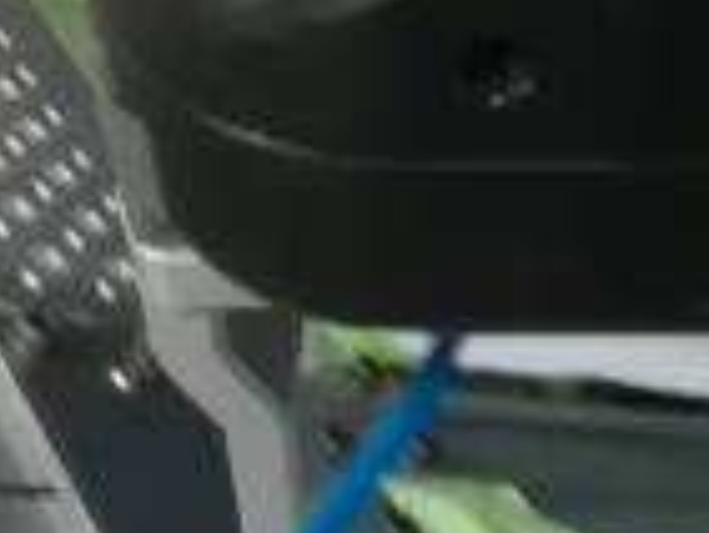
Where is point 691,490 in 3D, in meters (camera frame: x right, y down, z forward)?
(0.108, 0.071, 0.479)

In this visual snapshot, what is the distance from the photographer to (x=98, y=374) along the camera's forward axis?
33.9 centimetres

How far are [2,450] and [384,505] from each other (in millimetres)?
95

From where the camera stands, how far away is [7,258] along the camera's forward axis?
0.368m

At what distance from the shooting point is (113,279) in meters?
0.385

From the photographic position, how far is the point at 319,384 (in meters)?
0.392

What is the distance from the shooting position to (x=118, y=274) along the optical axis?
38.9 cm

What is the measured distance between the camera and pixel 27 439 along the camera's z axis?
314mm

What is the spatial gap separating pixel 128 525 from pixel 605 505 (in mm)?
185

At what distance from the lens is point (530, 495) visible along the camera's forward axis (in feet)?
1.377

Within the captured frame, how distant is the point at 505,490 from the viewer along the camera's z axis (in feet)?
1.300

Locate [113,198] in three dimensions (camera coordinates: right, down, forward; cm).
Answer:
(-6.4, -1.8, 42.1)

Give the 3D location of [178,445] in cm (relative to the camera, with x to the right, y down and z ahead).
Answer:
(-3.8, 3.9, 33.2)

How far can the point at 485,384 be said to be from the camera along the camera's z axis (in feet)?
1.491
